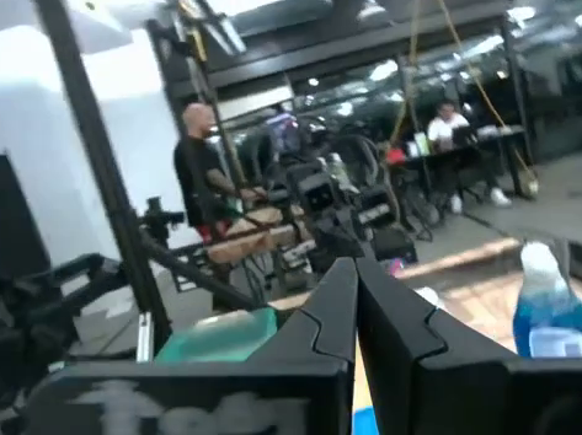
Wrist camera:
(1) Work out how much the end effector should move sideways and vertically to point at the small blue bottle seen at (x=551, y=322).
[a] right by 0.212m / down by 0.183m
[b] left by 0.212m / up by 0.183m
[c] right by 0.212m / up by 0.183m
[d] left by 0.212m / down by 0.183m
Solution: a
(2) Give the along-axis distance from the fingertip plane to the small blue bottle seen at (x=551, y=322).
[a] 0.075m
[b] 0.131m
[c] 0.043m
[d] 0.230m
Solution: d
